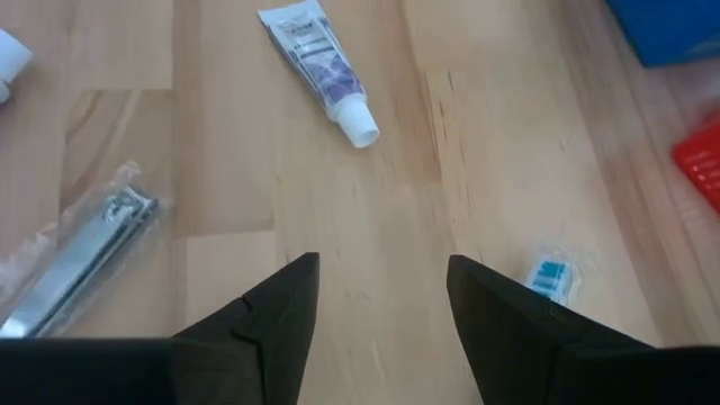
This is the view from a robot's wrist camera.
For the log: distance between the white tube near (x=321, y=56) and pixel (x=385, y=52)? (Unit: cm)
4.9 cm

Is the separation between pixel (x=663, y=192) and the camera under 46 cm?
Yes

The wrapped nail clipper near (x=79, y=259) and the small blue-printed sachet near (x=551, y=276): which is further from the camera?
The small blue-printed sachet

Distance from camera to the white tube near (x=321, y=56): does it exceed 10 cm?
Yes

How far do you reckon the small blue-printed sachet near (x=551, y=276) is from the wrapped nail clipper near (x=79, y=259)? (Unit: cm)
21.4 cm

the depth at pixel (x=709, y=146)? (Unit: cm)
22.3 cm

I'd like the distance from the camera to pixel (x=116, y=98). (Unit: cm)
18.0 cm

